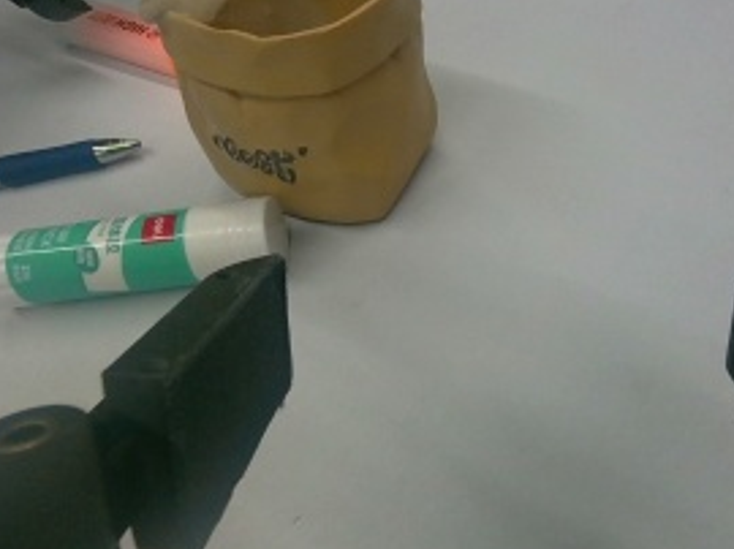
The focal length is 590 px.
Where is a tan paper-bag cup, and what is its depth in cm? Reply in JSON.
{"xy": [305, 91], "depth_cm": 15.8}
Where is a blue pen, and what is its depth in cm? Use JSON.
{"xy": [17, 169], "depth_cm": 22.8}
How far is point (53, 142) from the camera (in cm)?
24.9
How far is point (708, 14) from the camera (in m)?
0.264
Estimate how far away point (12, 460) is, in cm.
5.4
